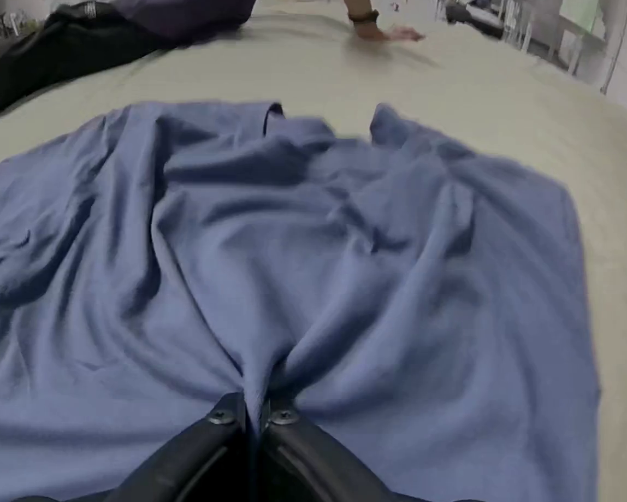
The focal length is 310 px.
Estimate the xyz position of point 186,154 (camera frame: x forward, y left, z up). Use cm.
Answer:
(18.1, 7.9, 6.3)

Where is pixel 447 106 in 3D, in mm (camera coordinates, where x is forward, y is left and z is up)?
(294, -148, 151)

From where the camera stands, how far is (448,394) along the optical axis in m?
0.118

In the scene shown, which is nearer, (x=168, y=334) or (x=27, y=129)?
(x=168, y=334)

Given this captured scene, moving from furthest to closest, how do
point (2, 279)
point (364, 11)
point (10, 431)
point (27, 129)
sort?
point (364, 11) > point (27, 129) > point (2, 279) > point (10, 431)

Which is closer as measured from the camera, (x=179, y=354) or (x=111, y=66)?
(x=179, y=354)

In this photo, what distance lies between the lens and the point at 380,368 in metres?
0.114

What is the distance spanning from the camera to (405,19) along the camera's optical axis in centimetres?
64.5

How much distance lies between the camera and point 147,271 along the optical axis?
130 mm

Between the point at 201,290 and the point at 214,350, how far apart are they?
0.030m

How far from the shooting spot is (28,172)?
0.565ft

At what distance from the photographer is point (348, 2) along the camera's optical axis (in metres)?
0.458

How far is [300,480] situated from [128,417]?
0.238ft

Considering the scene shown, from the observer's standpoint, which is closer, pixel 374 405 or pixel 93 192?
pixel 374 405

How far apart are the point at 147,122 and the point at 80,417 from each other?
0.191 meters

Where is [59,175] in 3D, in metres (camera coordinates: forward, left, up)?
(0.168, 0.180, 0.058)

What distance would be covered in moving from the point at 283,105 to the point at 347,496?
283 millimetres

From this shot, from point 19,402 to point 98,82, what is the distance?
0.454m

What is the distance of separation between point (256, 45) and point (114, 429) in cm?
49.7

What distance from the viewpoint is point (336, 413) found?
0.107 metres

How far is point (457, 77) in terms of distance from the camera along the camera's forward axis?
36.9 cm

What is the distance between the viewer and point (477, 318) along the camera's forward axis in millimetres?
140

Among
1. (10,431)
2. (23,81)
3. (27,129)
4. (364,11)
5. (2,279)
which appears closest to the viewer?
(10,431)
